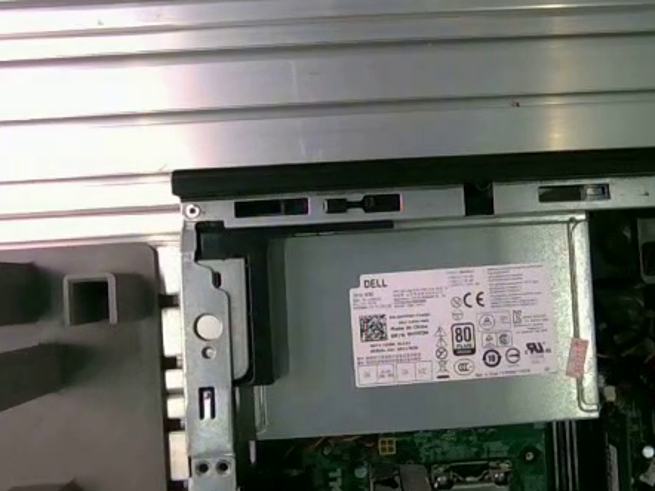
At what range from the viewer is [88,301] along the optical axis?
355 millimetres

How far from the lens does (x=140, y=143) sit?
0.39 m

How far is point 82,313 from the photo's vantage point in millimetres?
352

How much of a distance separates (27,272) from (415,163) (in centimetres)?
27.8

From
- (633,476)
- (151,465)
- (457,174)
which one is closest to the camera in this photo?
(457,174)

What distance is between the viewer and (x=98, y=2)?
398 millimetres

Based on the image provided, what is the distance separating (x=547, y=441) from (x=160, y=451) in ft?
0.80

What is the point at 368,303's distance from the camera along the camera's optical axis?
22.1cm

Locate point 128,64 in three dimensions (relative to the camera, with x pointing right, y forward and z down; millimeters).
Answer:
(-131, 395, -119)

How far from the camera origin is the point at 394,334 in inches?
8.68

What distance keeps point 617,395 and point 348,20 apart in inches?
11.56

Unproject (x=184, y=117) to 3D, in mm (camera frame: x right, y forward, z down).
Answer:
(-93, 392, -83)

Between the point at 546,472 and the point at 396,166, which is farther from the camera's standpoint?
the point at 546,472

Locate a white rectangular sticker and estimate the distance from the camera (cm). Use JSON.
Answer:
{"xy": [470, 325], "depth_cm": 21.9}

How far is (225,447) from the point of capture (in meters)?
0.21

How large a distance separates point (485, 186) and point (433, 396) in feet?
0.27

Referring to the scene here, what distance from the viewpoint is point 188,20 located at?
1.297 feet

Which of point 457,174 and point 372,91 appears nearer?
point 457,174
